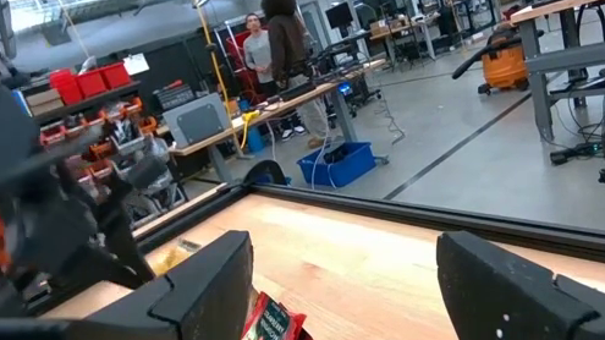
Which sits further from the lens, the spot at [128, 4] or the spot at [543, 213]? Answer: The spot at [128, 4].
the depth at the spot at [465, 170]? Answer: Roughly 247 cm.
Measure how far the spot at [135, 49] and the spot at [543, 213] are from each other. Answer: Roughly 423 cm.
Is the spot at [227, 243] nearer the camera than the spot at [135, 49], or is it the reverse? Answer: The spot at [227, 243].
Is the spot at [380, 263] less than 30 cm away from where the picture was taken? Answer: No.
